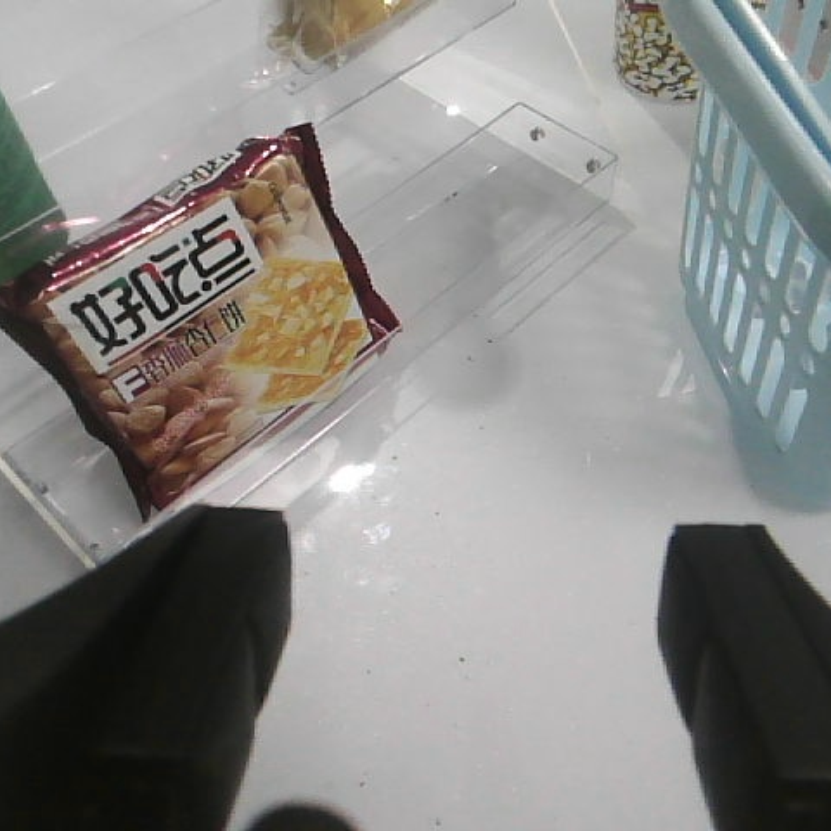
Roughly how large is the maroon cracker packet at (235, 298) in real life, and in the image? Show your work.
True size ~ 13.6 cm
Opposite edges: (73, 403), (344, 229)
Apparent size = sqrt((344 - 73)**2 + (403 - 229)**2) = 322 px
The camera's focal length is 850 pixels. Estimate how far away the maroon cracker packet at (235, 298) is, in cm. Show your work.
Depth = focal length * true size / apparent size = 850 * 13.6 / 322 = 35.9 cm
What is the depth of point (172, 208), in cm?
33.5
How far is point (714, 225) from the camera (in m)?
0.391
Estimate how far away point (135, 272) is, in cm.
32.3
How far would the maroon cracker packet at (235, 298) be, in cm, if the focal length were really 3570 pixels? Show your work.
Depth = focal length * true size / apparent size = 3570 * 13.6 / 322 = 150.8 cm
